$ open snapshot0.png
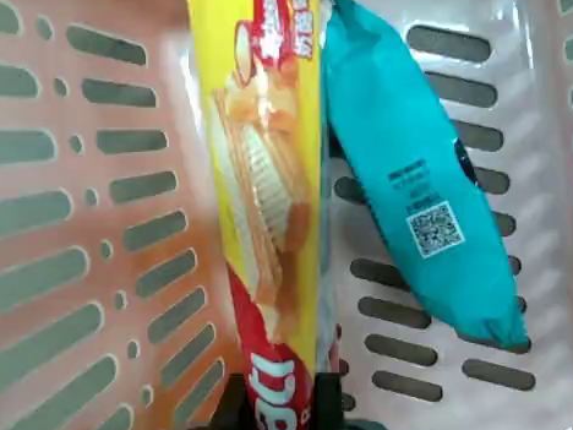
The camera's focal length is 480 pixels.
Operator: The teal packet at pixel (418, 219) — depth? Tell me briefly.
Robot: Maybe 6.1 in.
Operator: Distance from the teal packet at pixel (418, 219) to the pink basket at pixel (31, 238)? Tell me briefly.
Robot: 4.5 in
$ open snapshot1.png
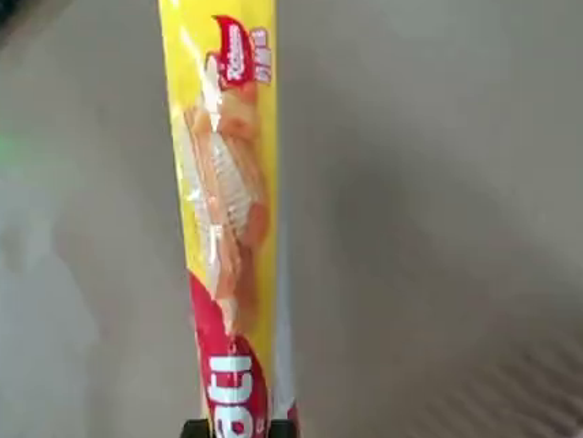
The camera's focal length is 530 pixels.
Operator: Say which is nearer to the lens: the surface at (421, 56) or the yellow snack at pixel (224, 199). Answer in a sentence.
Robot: The yellow snack at pixel (224, 199) is nearer the lens.
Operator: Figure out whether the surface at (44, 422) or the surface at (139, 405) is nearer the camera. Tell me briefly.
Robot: The surface at (139, 405), by the look of it.
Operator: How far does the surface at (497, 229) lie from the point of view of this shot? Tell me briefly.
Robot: Roughly 16.7 in from the viewpoint.
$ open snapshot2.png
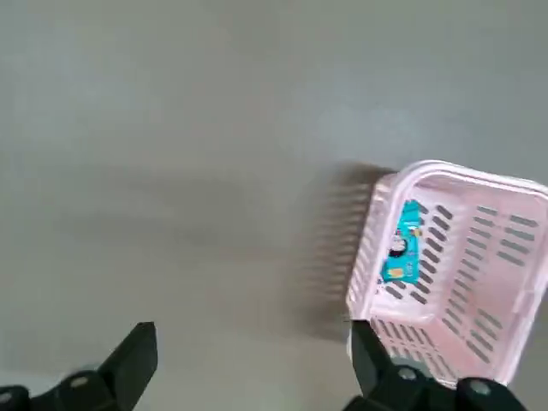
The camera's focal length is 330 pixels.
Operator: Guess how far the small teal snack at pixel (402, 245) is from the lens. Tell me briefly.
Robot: 19.3 in or so.
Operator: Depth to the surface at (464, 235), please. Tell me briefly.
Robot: Roughly 20.1 in.
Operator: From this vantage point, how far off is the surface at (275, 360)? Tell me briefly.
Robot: Somewhere near 22.2 in.
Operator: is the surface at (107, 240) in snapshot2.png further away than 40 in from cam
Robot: nope
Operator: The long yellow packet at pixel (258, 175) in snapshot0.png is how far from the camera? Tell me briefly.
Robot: Approximately 4.0 in.
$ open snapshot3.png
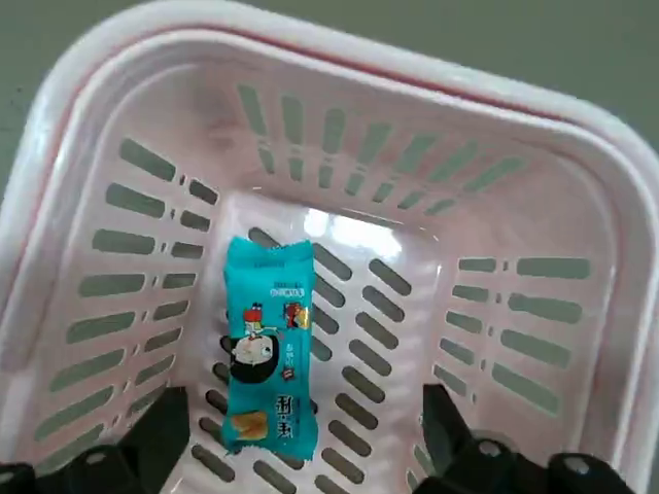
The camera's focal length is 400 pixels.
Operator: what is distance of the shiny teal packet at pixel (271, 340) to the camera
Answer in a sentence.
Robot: I'd estimate 9.0 in.
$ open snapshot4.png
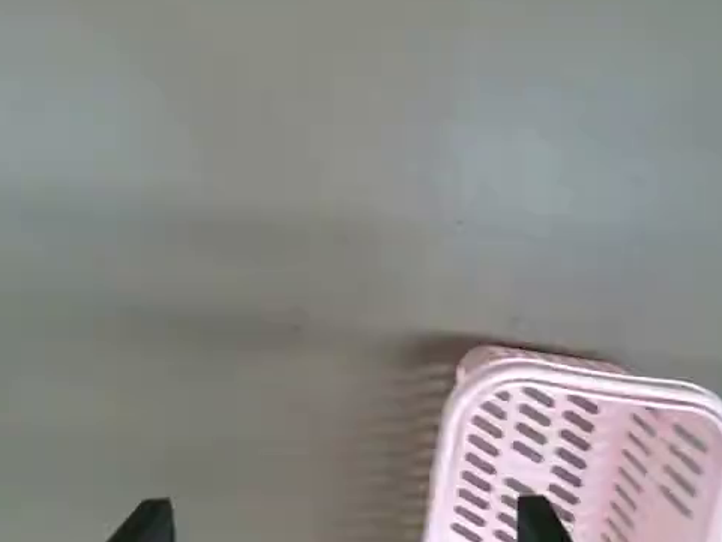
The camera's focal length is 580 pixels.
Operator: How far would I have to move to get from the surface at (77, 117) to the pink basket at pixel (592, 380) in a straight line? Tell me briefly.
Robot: About 18.4 in.
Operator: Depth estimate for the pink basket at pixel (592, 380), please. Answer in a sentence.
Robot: The pink basket at pixel (592, 380) sits about 14.3 in away.
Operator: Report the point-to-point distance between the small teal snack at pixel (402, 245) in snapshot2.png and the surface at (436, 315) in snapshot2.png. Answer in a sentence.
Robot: The distance is about 5.9 in.
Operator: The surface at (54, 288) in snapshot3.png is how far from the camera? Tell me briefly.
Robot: About 4.8 in from the camera.
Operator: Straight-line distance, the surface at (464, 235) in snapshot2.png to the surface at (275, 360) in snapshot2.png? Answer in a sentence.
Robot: It's about 14.5 in.
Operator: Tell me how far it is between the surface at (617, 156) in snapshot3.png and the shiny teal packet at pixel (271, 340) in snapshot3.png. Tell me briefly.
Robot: About 7.1 in apart.
